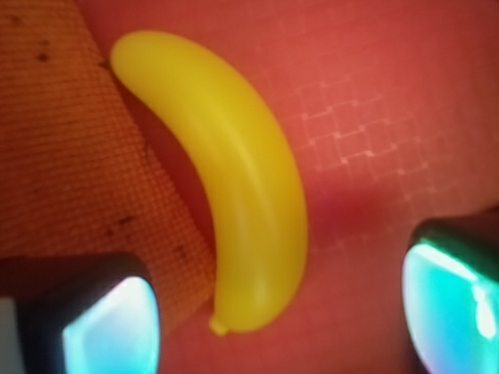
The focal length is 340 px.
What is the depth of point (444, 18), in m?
0.107
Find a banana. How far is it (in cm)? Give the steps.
Pixel: (224, 182)
Edges: (173, 34), (279, 314)
Size in pixels = sqrt((279 - 173)**2 + (314 - 34)**2) = 299 px
Actual size ~ 8.0 cm
Depth = focal length * actual size / size in pixels = 340 * 8.0 / 299 = 9.1 cm
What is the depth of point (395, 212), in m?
0.104
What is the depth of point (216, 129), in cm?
8.4
